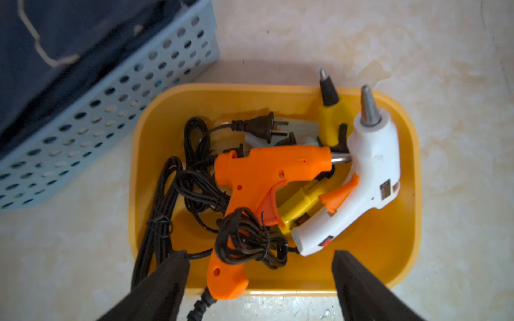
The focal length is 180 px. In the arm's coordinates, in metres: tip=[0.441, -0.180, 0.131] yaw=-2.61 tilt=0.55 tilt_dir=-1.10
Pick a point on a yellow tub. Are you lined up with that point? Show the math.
Yellow tub: at (382, 237)
Going straight down, the gripper lands at: (257, 233)
Error right in the picture ≈ 0.124 m
Error up in the picture ≈ -0.016 m
Picture right, in the arm's axes = (cos(yaw), sin(yaw)) = (cos(-2.61), sin(-2.61)) = (-0.862, -0.507)
Picture up, in the arm's axes = (-sin(yaw), cos(yaw)) = (0.507, -0.862)
Move = error right · picture right + error up · picture up = 0.124 · (-0.862, -0.507) + (-0.016) · (0.507, -0.862) = (-0.115, -0.049) m
Target = tip + move = (0.441, -0.180) + (-0.115, -0.049) = (0.326, -0.229) m
Distance to move = √((-0.115)² + (-0.049)²) = 0.125 m
Lined up (within 0.02 m)? 0.125 ≥ 0.02, so no
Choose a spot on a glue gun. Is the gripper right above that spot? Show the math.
Glue gun: at (257, 174)
Going straight down, the gripper lands at: (257, 233)
Error right in the picture ≈ 0.001 m
Error up in the picture ≈ 0.043 m
Picture right, in the arm's axes = (cos(yaw), sin(yaw)) = (cos(-2.61), sin(-2.61)) = (-0.862, -0.507)
Picture up, in the arm's axes = (-sin(yaw), cos(yaw)) = (0.507, -0.862)
Move = error right · picture right + error up · picture up = 0.001 · (-0.862, -0.507) + 0.043 · (0.507, -0.862) = (0.021, -0.038) m
Target = tip + move = (0.441, -0.180) + (0.021, -0.038) = (0.462, -0.218) m
Distance to move = √(0.021² + (-0.038)²) = 0.043 m
Lined up (within 0.02 m)? 0.043 ≥ 0.02, so no
